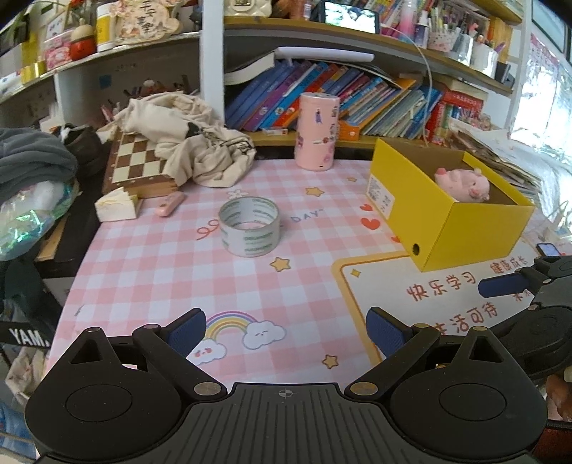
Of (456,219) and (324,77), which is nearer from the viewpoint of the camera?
(456,219)

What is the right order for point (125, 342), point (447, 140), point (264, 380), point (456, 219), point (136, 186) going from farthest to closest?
point (447, 140)
point (136, 186)
point (456, 219)
point (264, 380)
point (125, 342)

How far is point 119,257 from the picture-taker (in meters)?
0.329

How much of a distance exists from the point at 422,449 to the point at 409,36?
77.1cm

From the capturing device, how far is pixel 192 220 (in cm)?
40.3

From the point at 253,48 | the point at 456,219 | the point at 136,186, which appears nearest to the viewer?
the point at 456,219

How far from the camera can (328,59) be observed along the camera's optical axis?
52.0cm

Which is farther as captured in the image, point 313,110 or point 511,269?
point 313,110

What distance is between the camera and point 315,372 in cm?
23.4

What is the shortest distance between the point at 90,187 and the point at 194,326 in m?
0.457

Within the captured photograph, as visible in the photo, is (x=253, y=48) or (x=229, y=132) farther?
(x=253, y=48)

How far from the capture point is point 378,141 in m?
0.419

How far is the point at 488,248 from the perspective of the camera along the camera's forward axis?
343 mm

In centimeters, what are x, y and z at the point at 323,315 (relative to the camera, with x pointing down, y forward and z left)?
(7.6, 28.6, -4.0)

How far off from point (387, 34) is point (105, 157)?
0.724 meters

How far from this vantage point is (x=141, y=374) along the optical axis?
0.059 metres

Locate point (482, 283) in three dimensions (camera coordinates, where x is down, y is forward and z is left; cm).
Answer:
(3.6, 20.6, -18.8)

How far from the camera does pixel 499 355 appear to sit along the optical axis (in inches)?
2.46

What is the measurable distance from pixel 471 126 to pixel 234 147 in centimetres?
74.7

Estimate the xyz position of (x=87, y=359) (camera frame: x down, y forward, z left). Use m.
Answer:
(0.039, 0.067, 0.070)

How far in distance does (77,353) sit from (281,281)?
26.5 cm

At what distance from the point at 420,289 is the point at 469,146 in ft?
1.744

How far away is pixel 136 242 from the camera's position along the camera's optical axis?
14.03 inches
